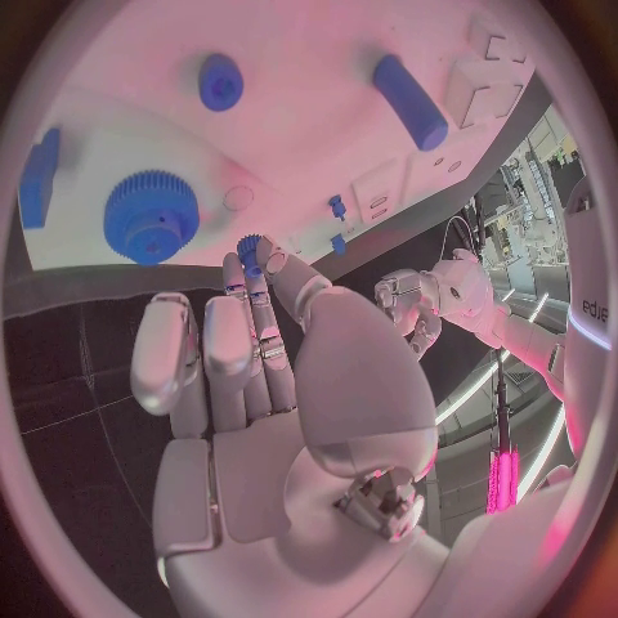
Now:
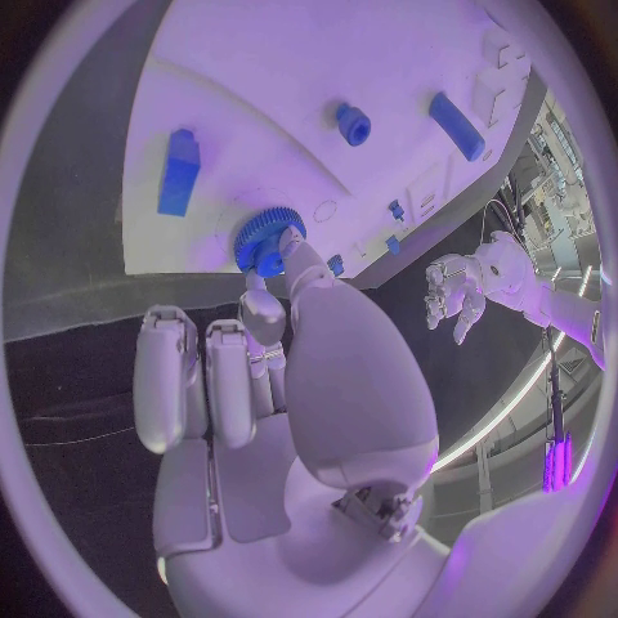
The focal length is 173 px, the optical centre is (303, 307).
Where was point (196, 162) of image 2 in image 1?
moved
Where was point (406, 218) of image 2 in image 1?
[351, 217]
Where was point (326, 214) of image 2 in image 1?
[239, 203]
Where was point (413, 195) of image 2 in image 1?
[360, 193]
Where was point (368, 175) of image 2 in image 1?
[286, 159]
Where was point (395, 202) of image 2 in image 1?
[337, 198]
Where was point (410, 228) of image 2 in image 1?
[357, 229]
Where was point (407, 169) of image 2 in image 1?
[350, 159]
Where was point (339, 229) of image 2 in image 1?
[262, 222]
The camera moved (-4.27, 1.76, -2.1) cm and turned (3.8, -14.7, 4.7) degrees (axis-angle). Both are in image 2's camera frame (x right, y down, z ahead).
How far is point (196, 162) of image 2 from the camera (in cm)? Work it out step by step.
Same point in image 1: it moved, so can't triangulate
Depth by eye ≈ 4.8 cm
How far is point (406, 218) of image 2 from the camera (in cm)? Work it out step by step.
Same point in image 1: (351, 217)
Lens distortion: too large to triangulate
Depth by eye ≈ 22.8 cm
